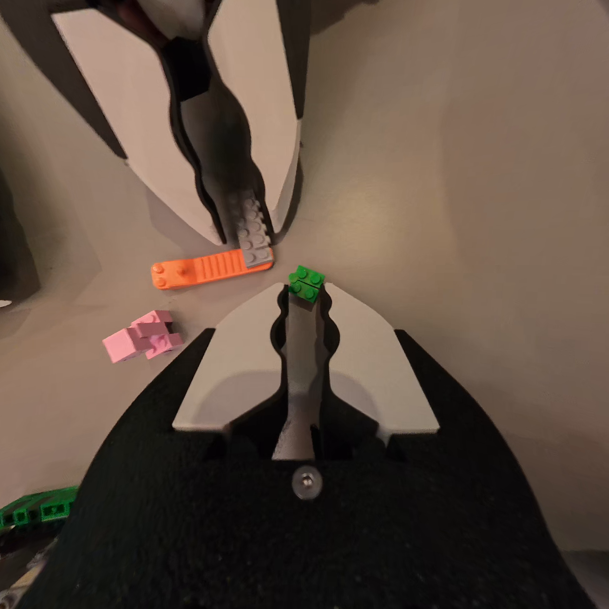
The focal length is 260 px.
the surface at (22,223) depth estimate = 17.2 centimetres.
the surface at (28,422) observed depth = 16.5 centimetres.
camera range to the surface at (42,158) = 17.3 centimetres.
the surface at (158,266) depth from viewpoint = 15.1 centimetres.
